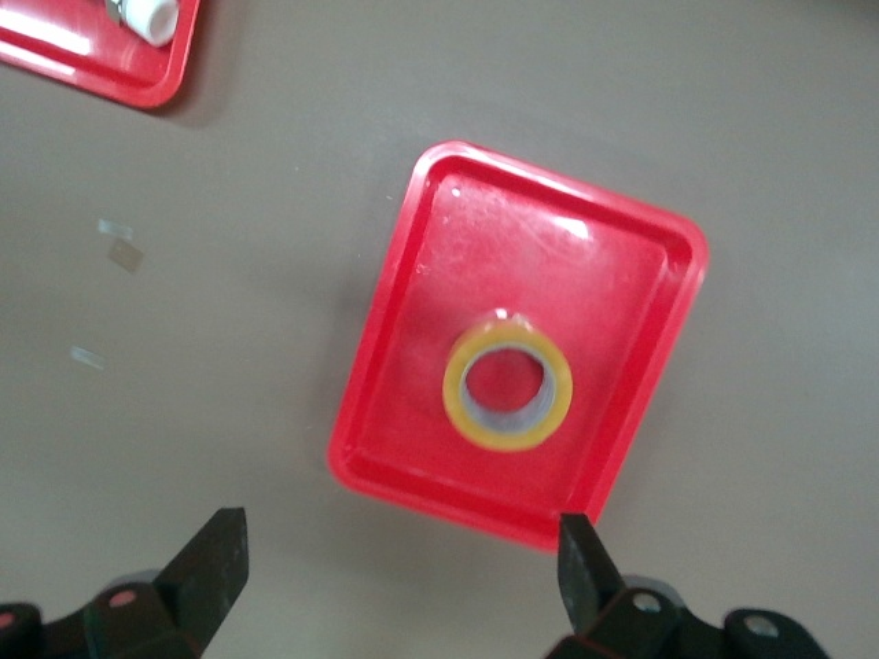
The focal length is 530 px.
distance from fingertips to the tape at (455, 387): 303mm.
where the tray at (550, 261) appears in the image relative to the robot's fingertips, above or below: Above.
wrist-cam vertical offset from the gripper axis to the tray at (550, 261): 86mm up.
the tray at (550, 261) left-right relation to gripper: Right.
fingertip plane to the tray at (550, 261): 332mm.
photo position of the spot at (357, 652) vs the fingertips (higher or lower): Lower.
